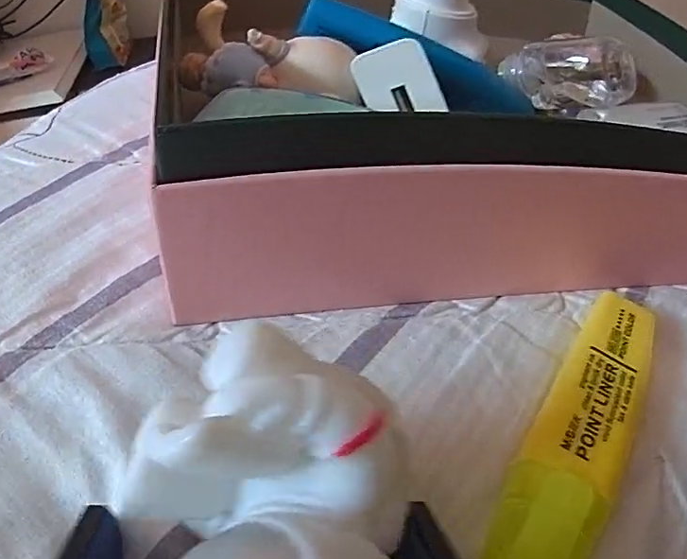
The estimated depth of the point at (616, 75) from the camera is 8.5 in.
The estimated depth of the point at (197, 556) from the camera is 3.0 in.
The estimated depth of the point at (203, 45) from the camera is 8.9 in.
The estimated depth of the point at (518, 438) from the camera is 5.4 in.
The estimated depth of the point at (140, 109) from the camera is 9.6 in.
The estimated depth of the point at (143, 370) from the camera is 5.5 in.
